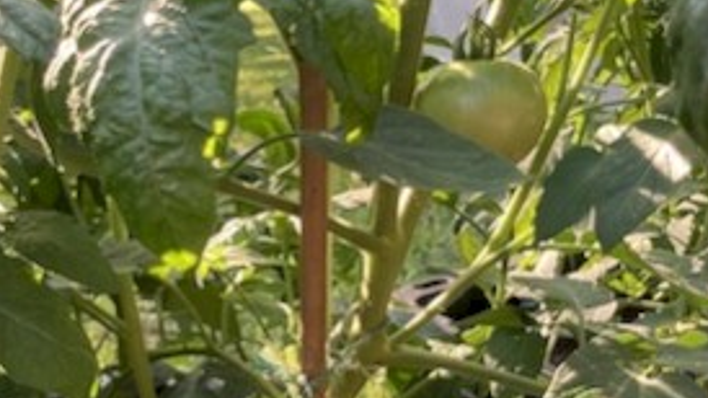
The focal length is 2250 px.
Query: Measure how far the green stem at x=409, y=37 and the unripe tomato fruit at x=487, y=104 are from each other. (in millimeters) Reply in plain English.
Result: The estimated distance from the unripe tomato fruit at x=487, y=104 to the green stem at x=409, y=37 is 49 mm.
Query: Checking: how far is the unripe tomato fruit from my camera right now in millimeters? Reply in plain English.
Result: From the viewpoint of this photo, the unripe tomato fruit is 1078 mm away.
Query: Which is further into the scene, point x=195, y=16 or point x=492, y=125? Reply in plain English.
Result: In this photo, of point x=195, y=16 and point x=492, y=125, the more distant one is point x=492, y=125.
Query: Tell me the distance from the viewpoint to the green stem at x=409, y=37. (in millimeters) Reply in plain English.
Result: The green stem at x=409, y=37 lies at roughly 1074 mm from the camera.
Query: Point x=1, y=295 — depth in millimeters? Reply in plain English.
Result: The camera's distance to point x=1, y=295 comes out to 1049 mm.
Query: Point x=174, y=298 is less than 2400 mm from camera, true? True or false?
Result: true
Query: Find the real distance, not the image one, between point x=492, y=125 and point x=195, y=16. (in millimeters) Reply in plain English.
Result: Taking depth into account, point x=492, y=125 and point x=195, y=16 are 257 mm apart.
